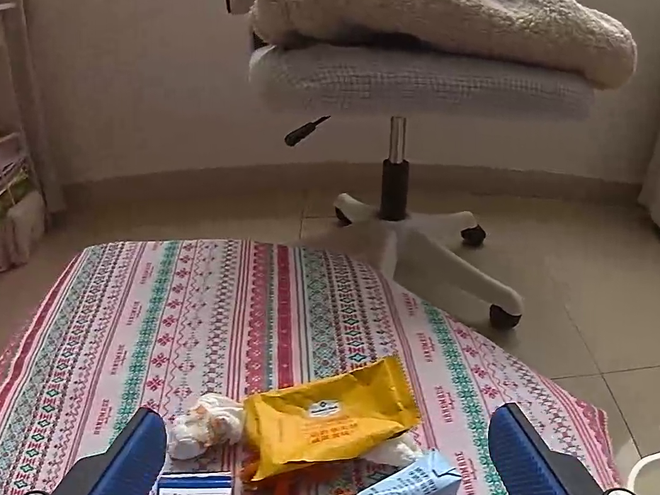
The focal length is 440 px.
Prompt: How far into the scene is the yellow snack wrapper, counting from the camera?
Response: Its depth is about 12.8 inches.

Prompt: How long is the yellow snack wrapper physically?
Response: Looks like 5.1 inches.

